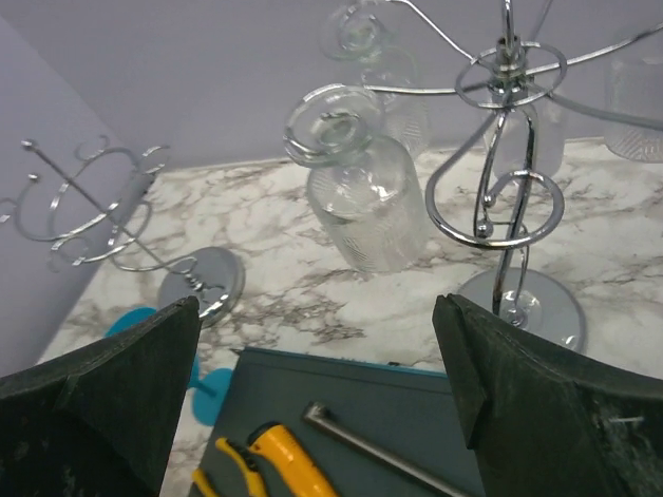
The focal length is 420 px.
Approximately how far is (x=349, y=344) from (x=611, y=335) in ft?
0.950

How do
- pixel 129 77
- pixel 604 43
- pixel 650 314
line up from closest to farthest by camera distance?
pixel 650 314
pixel 604 43
pixel 129 77

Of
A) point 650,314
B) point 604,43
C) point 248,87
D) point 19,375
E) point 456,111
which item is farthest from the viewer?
point 248,87

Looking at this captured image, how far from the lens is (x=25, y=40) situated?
2.364ft

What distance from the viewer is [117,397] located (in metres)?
0.094

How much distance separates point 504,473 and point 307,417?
0.348m

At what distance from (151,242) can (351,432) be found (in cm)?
55.8

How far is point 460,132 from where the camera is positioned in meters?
0.653

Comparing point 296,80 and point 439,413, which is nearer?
point 439,413

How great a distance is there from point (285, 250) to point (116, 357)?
1.839 ft

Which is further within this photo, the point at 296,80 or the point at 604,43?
the point at 296,80

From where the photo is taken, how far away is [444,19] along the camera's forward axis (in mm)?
519

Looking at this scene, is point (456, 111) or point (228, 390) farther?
point (456, 111)

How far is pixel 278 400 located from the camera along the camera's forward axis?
46.1 centimetres

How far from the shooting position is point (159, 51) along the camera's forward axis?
0.673 metres

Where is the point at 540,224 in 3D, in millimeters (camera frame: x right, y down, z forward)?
(270, -31, 530)

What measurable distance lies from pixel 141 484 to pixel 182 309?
0.050m

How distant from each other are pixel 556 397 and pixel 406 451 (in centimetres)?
35.8

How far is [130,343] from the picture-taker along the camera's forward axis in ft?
0.331

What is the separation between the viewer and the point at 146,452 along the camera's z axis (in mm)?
107

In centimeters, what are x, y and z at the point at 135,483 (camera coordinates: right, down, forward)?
(-4.8, 5.8, 10.2)

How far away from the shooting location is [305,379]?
465 mm

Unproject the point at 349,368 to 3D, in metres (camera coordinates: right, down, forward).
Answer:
(0.020, 0.133, 0.456)
